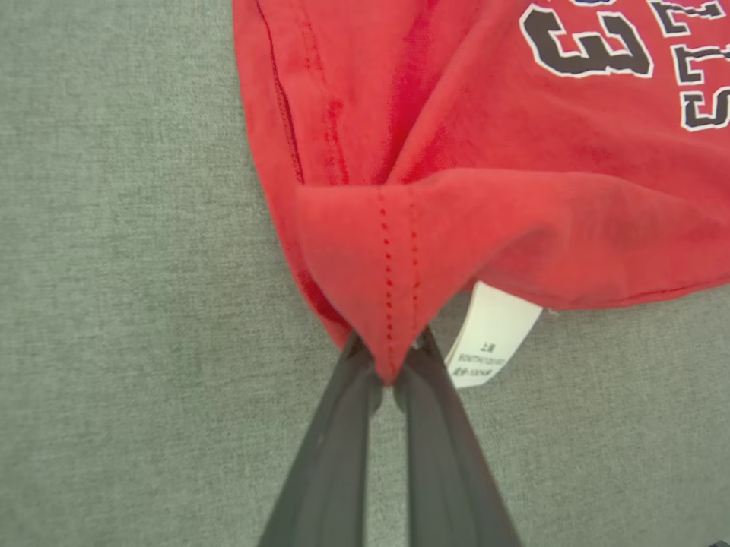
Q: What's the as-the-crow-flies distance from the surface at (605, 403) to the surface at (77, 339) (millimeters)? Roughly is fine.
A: 186 mm
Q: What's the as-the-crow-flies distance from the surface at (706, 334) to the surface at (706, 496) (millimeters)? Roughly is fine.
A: 73 mm
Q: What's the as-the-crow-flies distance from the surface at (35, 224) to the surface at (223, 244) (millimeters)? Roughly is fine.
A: 55 mm
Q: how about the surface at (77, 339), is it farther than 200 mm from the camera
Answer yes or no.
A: no
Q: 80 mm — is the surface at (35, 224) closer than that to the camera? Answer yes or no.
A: no
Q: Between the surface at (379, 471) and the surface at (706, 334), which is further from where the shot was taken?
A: the surface at (706, 334)
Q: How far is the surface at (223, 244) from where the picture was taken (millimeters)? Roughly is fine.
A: 121 mm
